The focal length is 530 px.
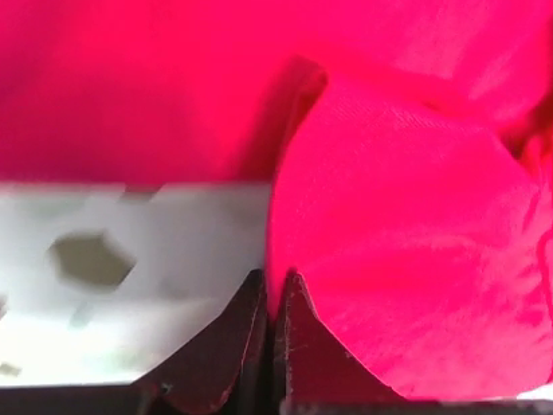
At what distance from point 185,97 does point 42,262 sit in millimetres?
54

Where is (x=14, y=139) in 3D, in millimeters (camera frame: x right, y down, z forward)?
(-53, -14, 108)

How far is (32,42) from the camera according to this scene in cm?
9.9

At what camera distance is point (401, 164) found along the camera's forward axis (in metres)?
0.14

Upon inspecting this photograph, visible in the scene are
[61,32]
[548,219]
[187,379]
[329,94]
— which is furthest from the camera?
[548,219]

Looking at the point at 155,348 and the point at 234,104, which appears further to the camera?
the point at 155,348

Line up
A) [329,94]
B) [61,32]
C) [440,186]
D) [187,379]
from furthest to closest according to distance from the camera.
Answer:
[440,186], [329,94], [61,32], [187,379]

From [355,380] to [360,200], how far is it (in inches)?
2.77

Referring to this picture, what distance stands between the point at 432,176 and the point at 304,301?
57 mm

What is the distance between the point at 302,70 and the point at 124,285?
73 millimetres

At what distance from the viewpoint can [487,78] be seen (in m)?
0.14

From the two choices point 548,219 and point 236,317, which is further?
point 548,219

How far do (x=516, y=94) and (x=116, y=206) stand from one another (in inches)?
4.40

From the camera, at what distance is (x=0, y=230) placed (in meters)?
0.12

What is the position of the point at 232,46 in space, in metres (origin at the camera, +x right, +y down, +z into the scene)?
(-0.009, -0.034, 0.111)

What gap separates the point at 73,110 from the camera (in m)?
0.11

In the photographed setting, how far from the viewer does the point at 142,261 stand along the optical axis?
13.9cm

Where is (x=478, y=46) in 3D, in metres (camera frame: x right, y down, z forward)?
(0.052, -0.041, 0.130)

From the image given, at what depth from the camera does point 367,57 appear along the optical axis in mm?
122

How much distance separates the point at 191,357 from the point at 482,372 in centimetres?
17.4

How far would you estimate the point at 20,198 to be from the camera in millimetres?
118

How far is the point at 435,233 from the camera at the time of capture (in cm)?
15.5
